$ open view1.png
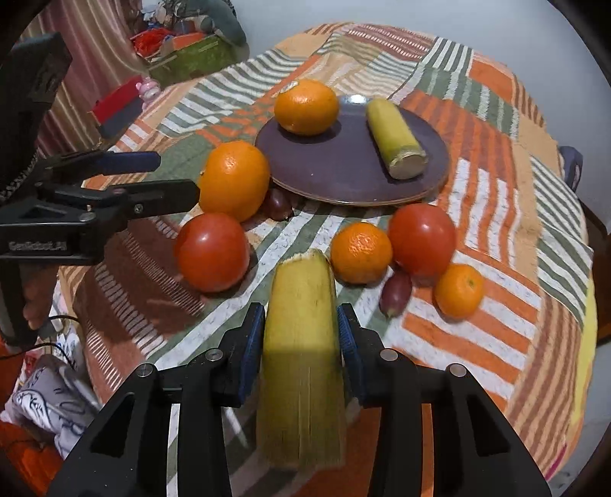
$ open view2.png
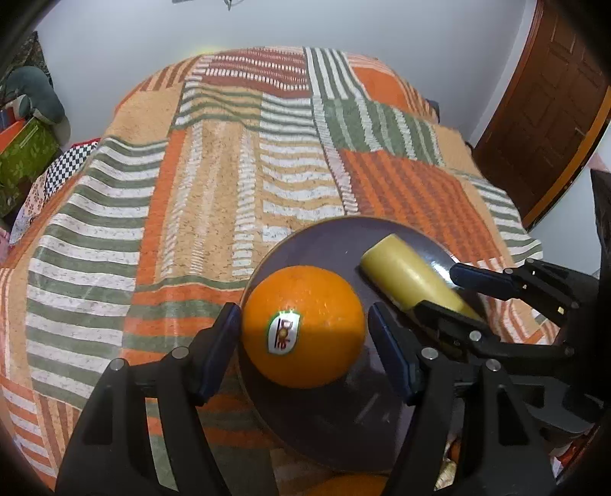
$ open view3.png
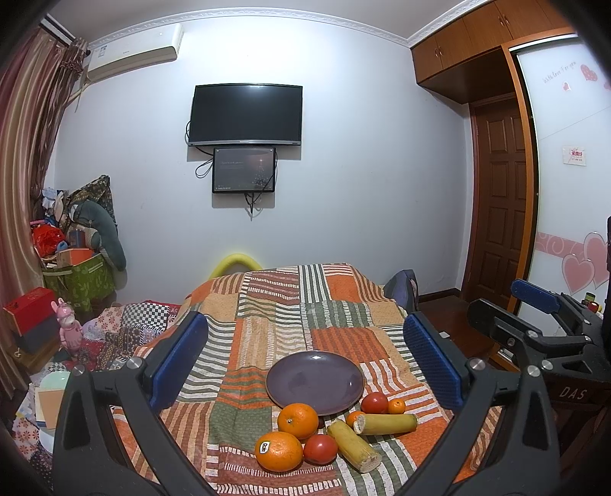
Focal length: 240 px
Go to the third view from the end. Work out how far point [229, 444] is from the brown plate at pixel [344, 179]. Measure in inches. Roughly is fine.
8 inches
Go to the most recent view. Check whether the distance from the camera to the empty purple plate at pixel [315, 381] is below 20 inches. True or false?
True
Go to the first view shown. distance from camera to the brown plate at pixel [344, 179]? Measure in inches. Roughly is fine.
7 inches
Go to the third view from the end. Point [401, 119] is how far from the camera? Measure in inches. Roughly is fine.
7 inches
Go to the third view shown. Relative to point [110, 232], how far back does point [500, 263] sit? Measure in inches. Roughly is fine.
15 inches
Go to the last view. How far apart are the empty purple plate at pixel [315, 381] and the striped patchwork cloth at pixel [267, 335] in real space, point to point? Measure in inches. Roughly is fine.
7 inches
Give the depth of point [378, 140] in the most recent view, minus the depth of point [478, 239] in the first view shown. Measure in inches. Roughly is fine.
56 inches
